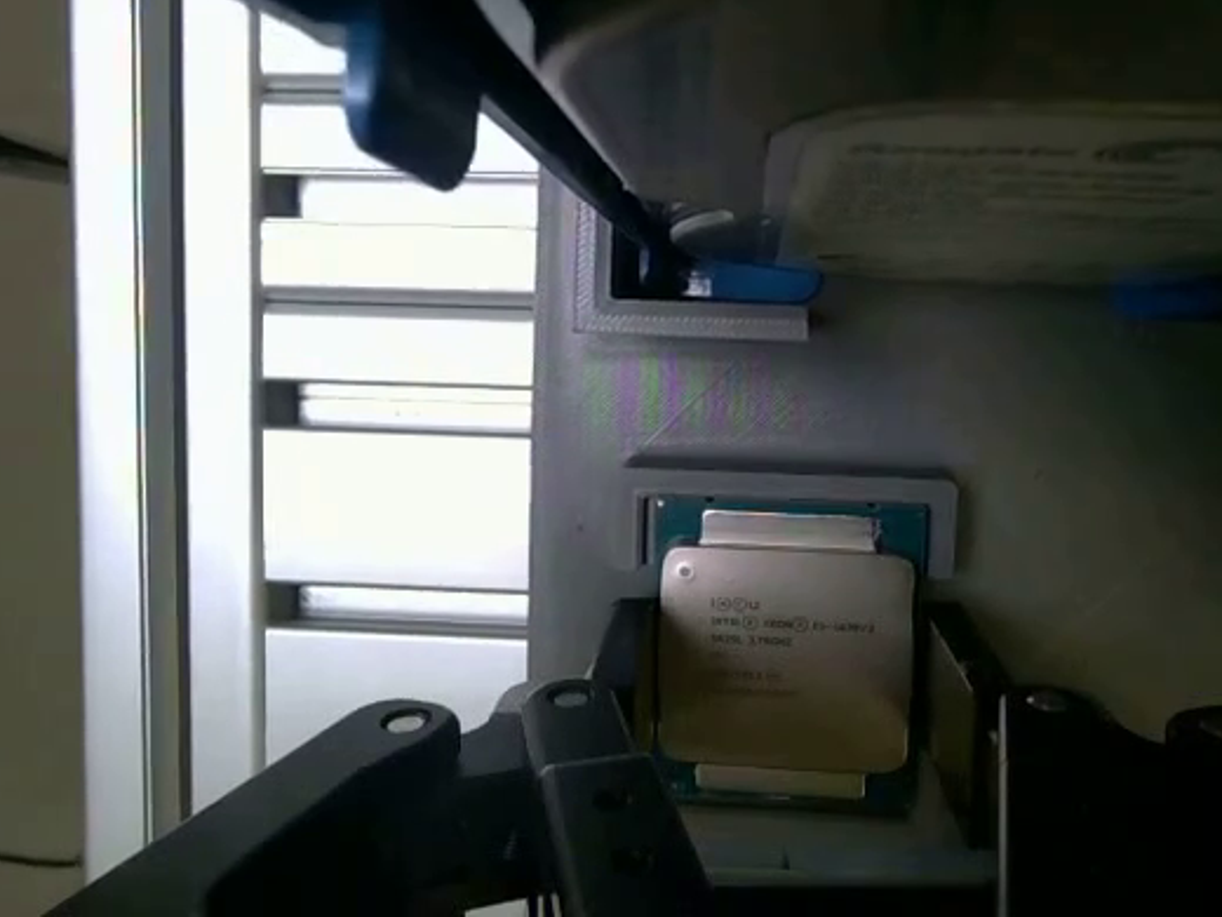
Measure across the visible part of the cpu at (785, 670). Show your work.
Real span ≈ 4.5 cm
Edge pixels: (780, 803), (791, 514)
Span in pixels = √((791 - 780)² + (803 - 514)²) = 289 px
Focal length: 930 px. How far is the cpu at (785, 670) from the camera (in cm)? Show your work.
Distance from the camera = focal length · real span / span in pixels = 930 · 4.5 / 289 = 14.5 cm
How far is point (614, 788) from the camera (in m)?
0.083
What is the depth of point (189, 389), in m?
0.175
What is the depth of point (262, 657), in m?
0.177
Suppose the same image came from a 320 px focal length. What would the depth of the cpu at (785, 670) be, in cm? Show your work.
Distance from the camera = focal length · real span / span in pixels = 320 · 4.5 / 289 = 5.0 cm
